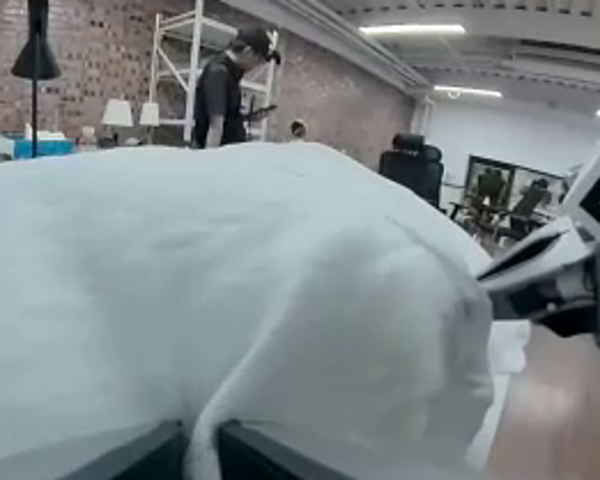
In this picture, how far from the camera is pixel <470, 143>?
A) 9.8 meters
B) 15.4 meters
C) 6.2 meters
C
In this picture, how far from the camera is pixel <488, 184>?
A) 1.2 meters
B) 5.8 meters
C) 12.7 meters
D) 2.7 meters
B
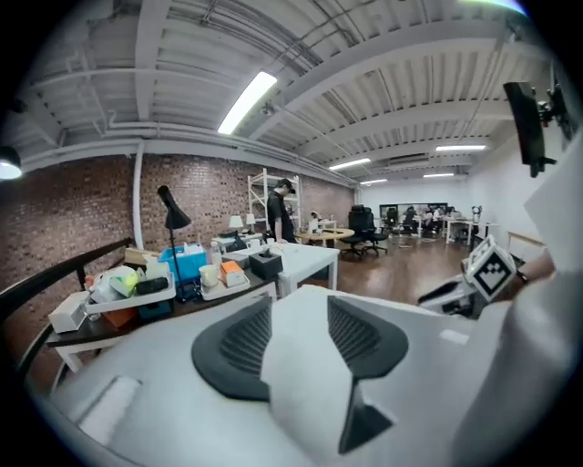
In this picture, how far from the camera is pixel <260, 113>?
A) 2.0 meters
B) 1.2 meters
A
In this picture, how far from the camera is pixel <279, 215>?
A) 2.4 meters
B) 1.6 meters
B
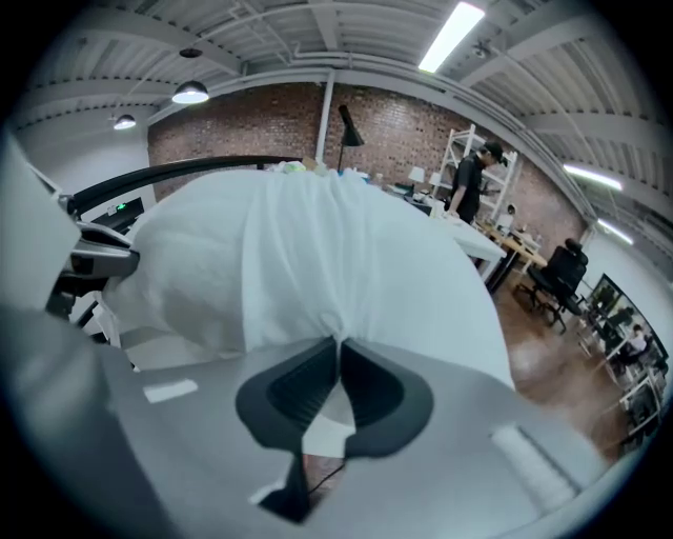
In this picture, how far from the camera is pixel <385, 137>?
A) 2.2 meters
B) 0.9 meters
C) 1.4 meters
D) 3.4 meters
A
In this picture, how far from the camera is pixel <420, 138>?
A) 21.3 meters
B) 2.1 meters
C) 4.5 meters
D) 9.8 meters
B
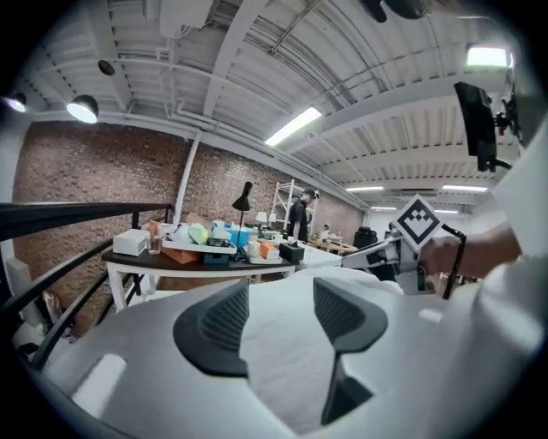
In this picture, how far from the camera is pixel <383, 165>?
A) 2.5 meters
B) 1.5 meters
A
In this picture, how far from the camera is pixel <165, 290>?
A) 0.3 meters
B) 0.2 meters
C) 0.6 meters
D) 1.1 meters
D
